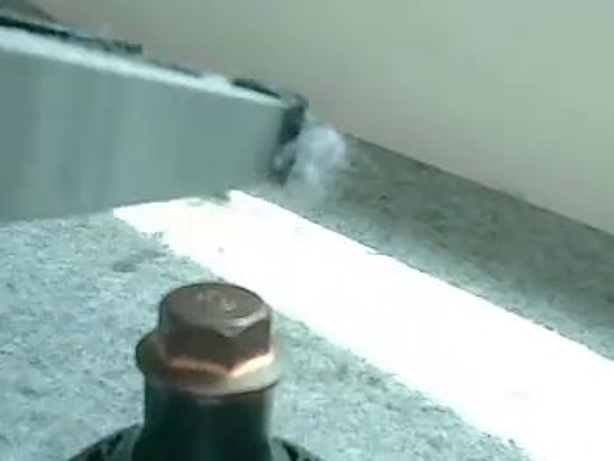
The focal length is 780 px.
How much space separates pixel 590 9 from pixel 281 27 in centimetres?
20.7

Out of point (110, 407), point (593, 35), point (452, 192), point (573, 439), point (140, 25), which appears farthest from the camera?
point (140, 25)

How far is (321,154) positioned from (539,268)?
0.33 meters

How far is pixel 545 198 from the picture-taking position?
495mm

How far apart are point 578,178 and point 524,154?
0.04 m

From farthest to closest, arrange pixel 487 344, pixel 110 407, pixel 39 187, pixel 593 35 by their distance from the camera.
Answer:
pixel 593 35, pixel 487 344, pixel 110 407, pixel 39 187

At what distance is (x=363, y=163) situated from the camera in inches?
20.30

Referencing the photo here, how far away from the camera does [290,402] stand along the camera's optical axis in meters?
0.31

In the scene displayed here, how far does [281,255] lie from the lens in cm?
40.7

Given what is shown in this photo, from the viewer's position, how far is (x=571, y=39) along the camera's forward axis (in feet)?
1.50

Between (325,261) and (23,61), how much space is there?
32.9cm

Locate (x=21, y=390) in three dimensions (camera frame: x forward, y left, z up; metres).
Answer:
(0.294, 0.110, -0.061)

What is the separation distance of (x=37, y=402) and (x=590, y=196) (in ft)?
1.11

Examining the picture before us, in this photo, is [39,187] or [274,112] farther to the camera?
[274,112]

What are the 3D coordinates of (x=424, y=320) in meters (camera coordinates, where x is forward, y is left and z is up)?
(0.374, -0.055, -0.042)

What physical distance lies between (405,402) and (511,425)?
0.140 feet

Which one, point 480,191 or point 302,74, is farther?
point 302,74

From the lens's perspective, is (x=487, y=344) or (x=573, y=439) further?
(x=487, y=344)

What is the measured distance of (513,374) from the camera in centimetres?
34.7

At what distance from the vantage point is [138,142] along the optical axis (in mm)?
95

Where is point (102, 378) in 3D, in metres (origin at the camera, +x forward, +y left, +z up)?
(0.307, 0.082, -0.059)

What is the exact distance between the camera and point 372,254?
42.0 cm

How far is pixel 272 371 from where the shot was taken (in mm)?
104
